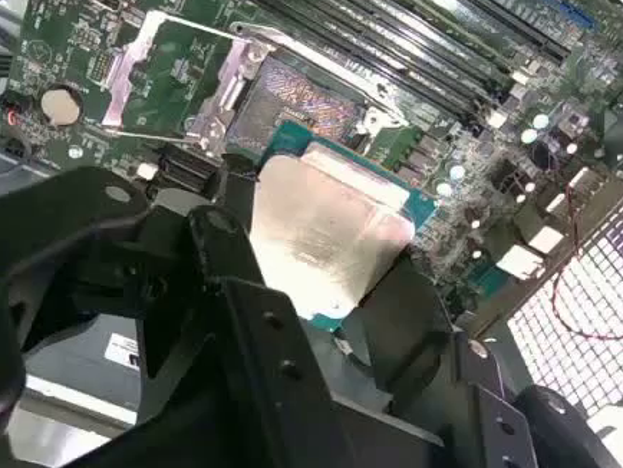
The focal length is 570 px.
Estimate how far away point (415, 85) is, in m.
0.29
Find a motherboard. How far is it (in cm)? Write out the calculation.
Pixel: (445, 61)
Opposite edges: (0, 116), (606, 116)
Size in the image = 606 − 0 = 606 px
Actual size ≈ 31.8 cm
Depth = focal length × actual size ÷ size in the image = 570 × 31.8 ÷ 606 = 29.9 cm
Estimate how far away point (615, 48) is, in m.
0.28
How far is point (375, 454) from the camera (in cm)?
8.2
